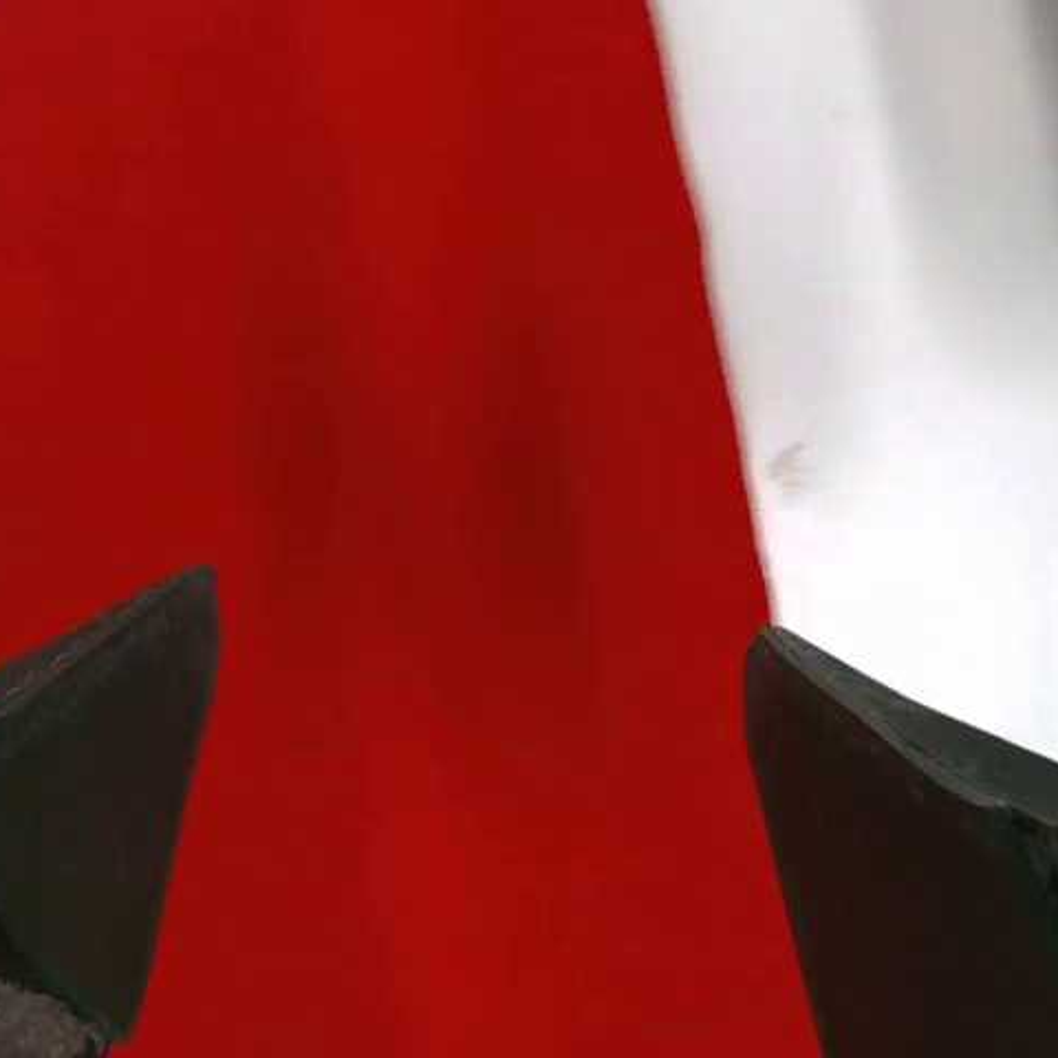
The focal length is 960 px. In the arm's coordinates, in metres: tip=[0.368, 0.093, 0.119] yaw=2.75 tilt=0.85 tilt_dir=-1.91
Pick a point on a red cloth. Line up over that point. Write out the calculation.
Red cloth: at (71, 296)
Spot straight below the gripper: (500, 580)
Gap right in the image: about -0.115 m
Gap up in the image: about 0.076 m
Image right, in the arm's axes = (cos(yaw), sin(yaw)) = (cos(2.75), sin(2.75)) = (-0.924, 0.382)
Image up, in the arm's axes = (-sin(yaw), cos(yaw)) = (-0.382, -0.924)
Move = gap right * image right + gap up * image up = -0.115 * (-0.924, 0.382) + 0.076 * (-0.382, -0.924) = (0.077, -0.114) m
Target = tip + move = (0.368, 0.093) + (0.077, -0.114) = (0.445, -0.021) m
Length of the move = sqrt(0.077^2 + (-0.114)^2) = 0.138 m
Lined up before the move (within 0.02 m)? 0.138 >= 0.02, so no
